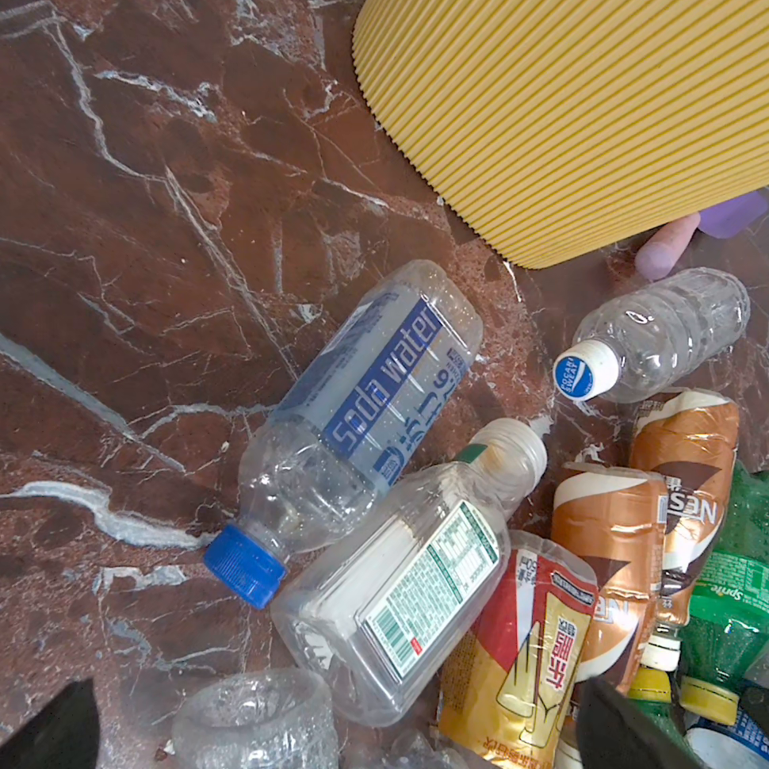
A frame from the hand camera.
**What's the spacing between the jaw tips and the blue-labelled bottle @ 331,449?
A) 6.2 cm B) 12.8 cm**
B

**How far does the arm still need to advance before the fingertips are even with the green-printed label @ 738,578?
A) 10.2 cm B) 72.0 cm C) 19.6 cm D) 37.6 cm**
C

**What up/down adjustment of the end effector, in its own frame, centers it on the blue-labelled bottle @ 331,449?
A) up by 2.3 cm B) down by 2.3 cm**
B

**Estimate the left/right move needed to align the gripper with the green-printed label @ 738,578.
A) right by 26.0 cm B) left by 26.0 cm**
A

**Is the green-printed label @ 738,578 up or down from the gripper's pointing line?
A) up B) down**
B

